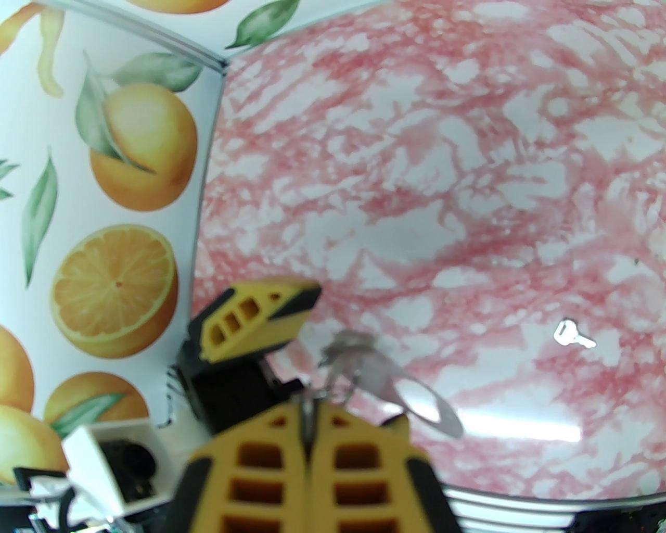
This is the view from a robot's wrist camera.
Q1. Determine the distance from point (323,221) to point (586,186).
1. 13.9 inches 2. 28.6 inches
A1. 1

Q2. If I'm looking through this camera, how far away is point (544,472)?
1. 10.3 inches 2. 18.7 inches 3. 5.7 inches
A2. 1

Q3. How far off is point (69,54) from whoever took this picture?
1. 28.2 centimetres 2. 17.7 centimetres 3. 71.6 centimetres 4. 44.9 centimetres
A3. 4

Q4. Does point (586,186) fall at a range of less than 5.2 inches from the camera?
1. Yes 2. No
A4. 2

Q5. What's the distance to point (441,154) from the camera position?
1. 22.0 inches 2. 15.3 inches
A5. 2

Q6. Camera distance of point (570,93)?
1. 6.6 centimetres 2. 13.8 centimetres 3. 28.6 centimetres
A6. 3

